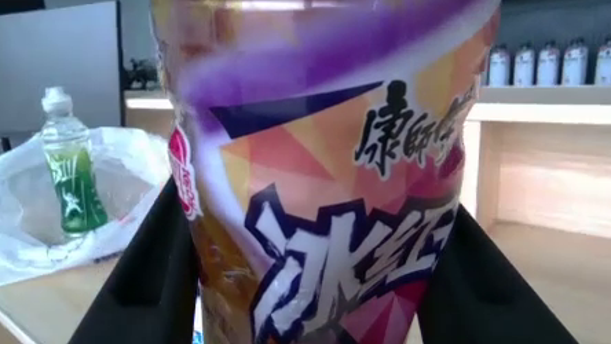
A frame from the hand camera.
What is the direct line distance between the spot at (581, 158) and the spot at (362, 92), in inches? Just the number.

22.8

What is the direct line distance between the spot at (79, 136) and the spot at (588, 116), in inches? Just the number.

25.3

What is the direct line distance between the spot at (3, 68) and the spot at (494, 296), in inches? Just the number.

50.1

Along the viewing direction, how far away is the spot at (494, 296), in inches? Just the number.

3.5

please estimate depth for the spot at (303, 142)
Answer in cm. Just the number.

6.9

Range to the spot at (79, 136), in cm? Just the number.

65.9

